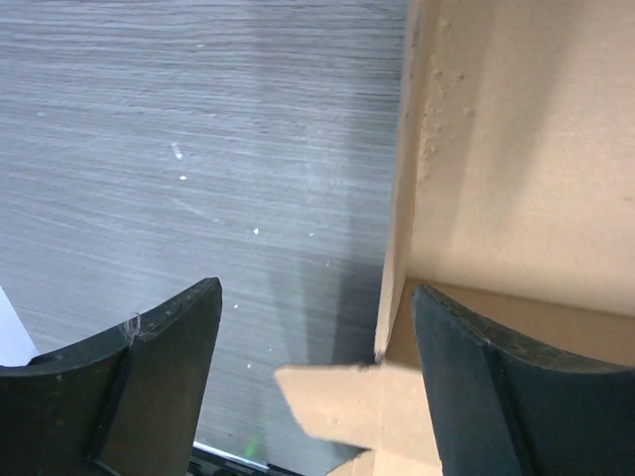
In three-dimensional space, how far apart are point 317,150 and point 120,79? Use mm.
Estimated: 120 mm.
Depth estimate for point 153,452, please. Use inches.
3.5 in or so.
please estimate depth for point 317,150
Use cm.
Approximately 20.1 cm.
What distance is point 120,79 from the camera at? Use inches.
8.5 in.
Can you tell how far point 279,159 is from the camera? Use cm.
I'd estimate 21.1 cm.
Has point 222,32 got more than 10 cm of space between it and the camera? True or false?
true
